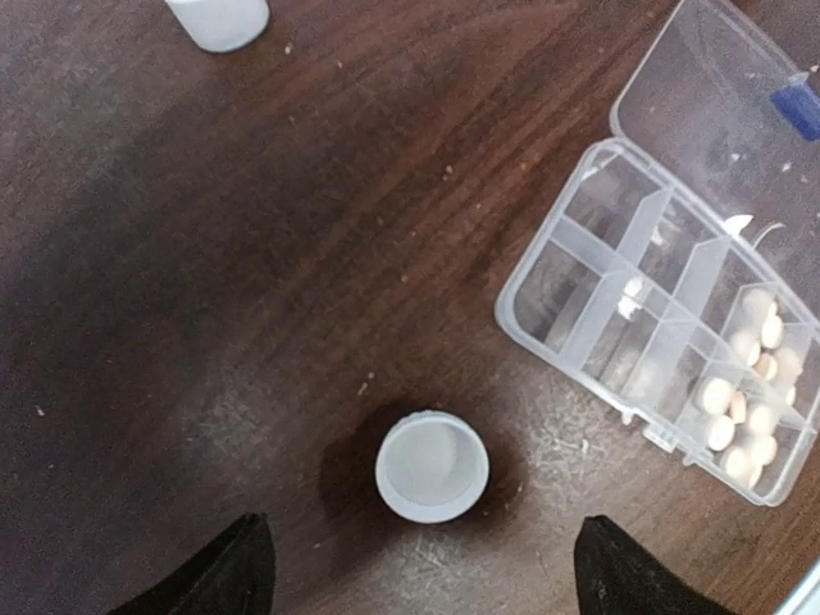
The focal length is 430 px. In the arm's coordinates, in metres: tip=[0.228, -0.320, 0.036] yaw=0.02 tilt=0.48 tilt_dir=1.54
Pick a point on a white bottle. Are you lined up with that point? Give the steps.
White bottle: at (221, 26)
Where the gripper would land: (424, 512)
Error right in the picture ≈ -0.067 m
Error up in the picture ≈ 0.147 m
Picture right, in the arm's axes = (cos(yaw), sin(yaw)) = (cos(0.02), sin(0.02)) = (1.000, 0.020)
Picture up, in the arm's axes = (-sin(yaw), cos(yaw)) = (-0.020, 1.000)
Move = error right · picture right + error up · picture up = -0.067 · (1.000, 0.020) + 0.147 · (-0.020, 1.000) = (-0.070, 0.146) m
Goal = tip + move = (0.228, -0.320) + (-0.070, 0.146) = (0.158, -0.174) m
Distance to move = √((-0.070)² + 0.146²) = 0.162 m
Lined up (within 0.02 m)? 0.162 ≥ 0.02, so no
